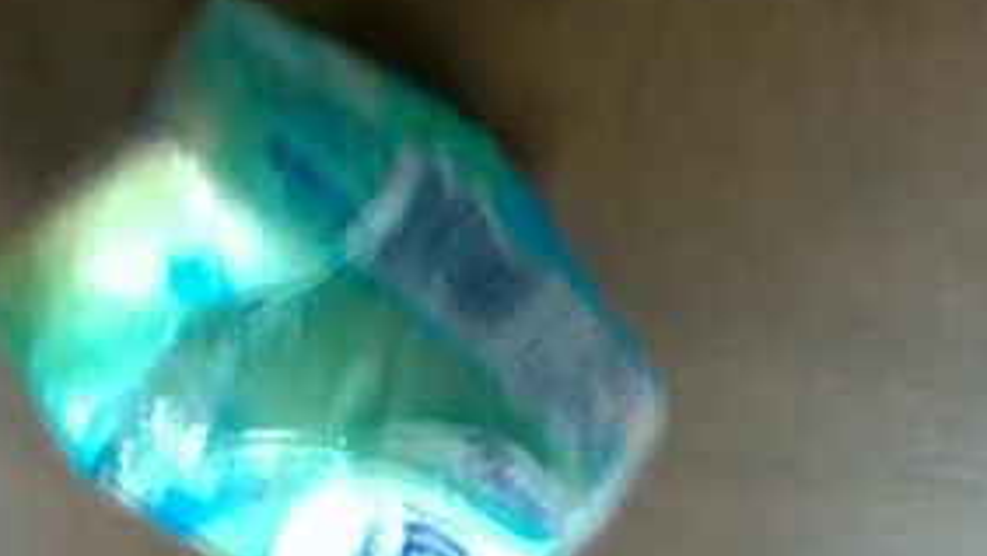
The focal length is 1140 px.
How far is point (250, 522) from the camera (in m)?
0.11
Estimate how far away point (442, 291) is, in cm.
11.0
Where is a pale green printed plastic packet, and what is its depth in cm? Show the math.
Location: (299, 316)
Opposite edges: (112, 159), (571, 547)
Apparent size = √((571 - 112)² + (547 - 159)²) = 601 px
Real size ≈ 5.8 cm
Depth = focal length · real size / apparent size = 1140 · 5.8 / 601 = 11.0 cm
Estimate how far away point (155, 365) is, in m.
0.11
